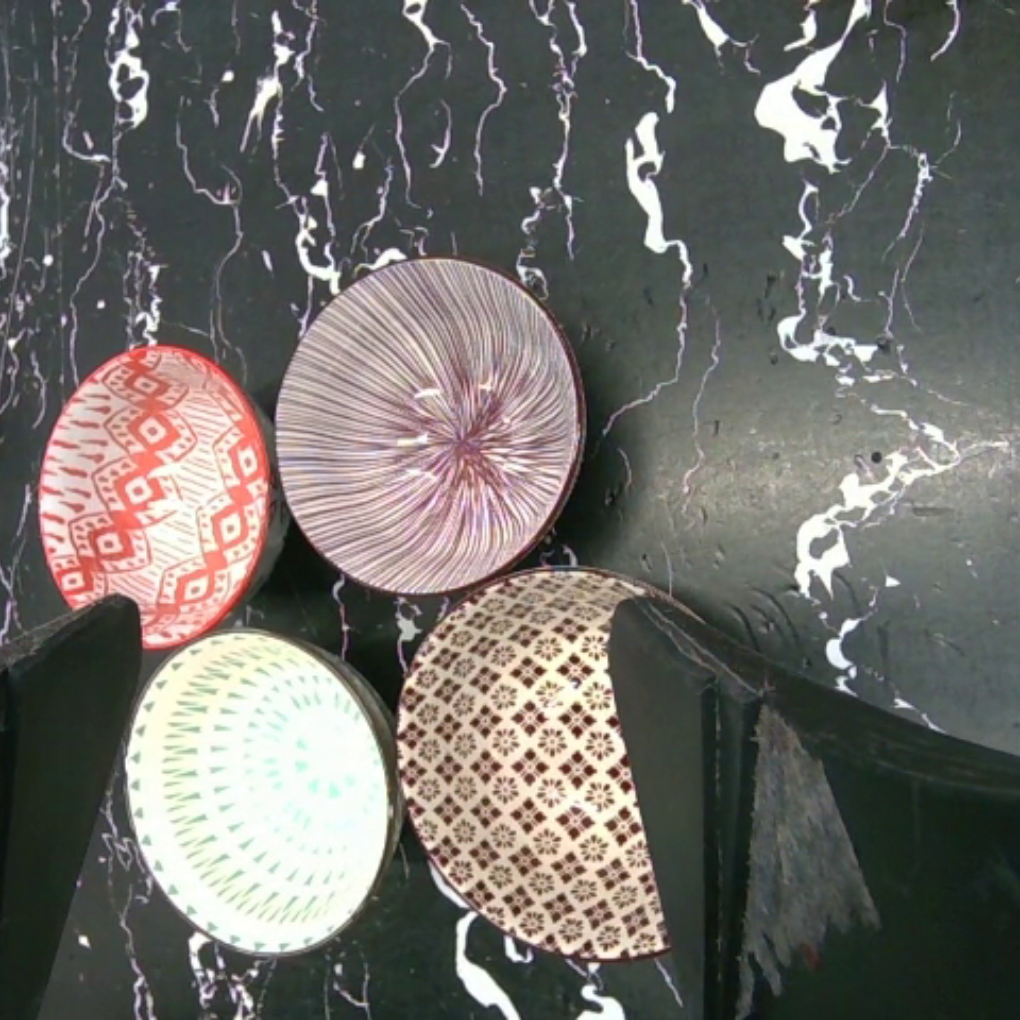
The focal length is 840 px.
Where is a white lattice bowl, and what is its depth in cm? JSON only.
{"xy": [264, 802], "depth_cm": 34.5}
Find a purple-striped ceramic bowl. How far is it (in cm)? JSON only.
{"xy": [430, 404], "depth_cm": 32.0}
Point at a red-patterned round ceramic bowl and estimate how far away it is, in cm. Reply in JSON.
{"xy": [160, 500], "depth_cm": 37.6}
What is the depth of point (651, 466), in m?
0.298
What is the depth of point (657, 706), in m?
0.125
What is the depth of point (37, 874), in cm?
10.4
